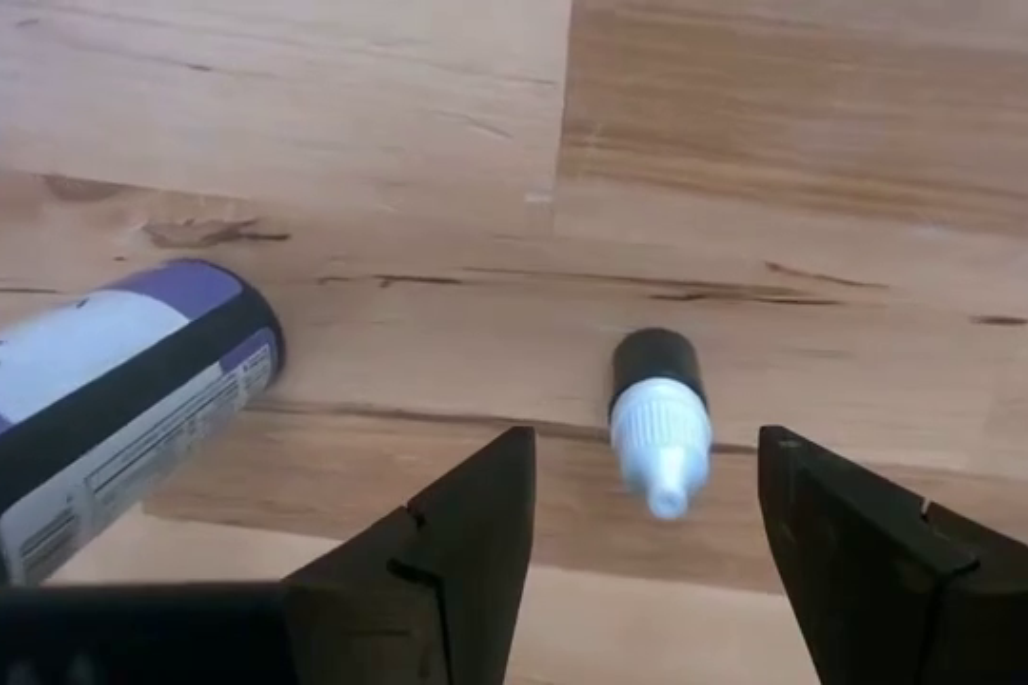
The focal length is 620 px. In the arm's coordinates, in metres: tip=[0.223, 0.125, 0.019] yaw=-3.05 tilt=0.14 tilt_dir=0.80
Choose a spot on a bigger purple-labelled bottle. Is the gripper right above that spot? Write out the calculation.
Bigger purple-labelled bottle: at (109, 410)
Where the gripper would land: (654, 449)
Offset right in the image ≈ -0.083 m
Offset up in the image ≈ 0.015 m
Image right, in the arm's axes = (cos(yaw), sin(yaw)) = (cos(-3.05), sin(-3.05)) = (-0.996, -0.091)
Image up, in the arm's axes = (-sin(yaw), cos(yaw)) = (0.091, -0.996)
Move = offset right × image right + offset up × image up = -0.083 × (-0.996, -0.091) + 0.015 × (0.091, -0.996) = (0.084, -0.007) m
Target = tip + move = (0.223, 0.125) + (0.084, -0.007) = (0.307, 0.118) m
Length of the move = √(0.084² + (-0.007)²) = 0.084 m
Lined up (within 0.02 m)? 0.084 ≥ 0.02, so no
